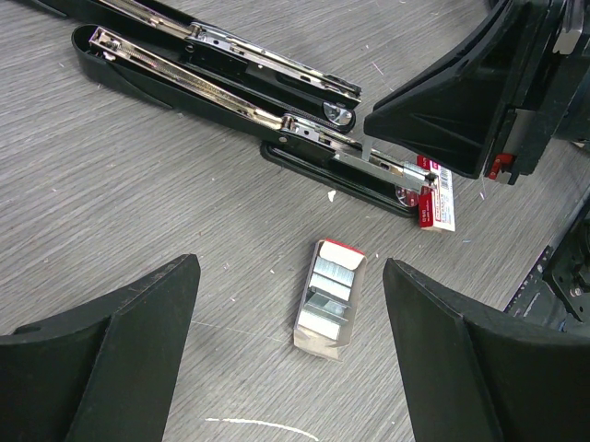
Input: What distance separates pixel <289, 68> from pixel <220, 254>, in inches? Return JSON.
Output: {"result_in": 5.9}
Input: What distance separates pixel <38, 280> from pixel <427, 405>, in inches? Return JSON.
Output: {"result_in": 8.2}
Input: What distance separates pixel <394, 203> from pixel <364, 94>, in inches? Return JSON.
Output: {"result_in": 4.3}
